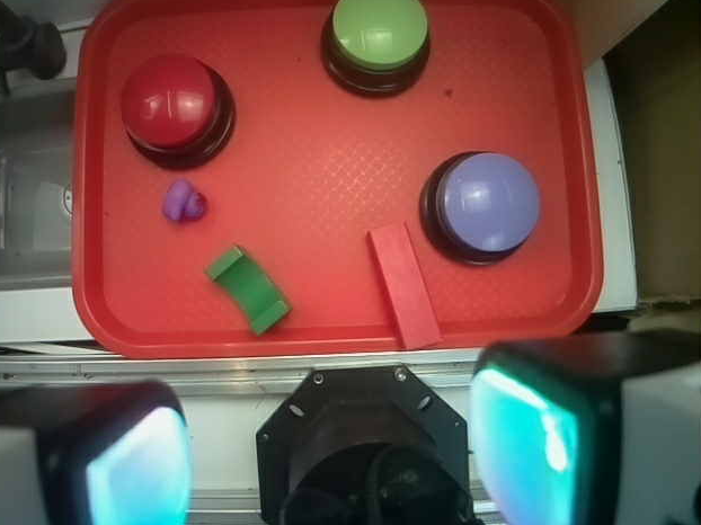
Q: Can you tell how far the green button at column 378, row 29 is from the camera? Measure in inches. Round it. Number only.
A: 10
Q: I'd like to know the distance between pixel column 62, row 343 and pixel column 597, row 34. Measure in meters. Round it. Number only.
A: 0.50
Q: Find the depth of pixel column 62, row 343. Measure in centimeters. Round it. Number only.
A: 27
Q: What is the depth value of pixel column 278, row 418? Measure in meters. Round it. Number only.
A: 0.26
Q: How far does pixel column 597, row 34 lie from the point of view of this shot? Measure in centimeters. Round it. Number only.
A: 29
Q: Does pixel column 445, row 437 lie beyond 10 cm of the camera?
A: yes
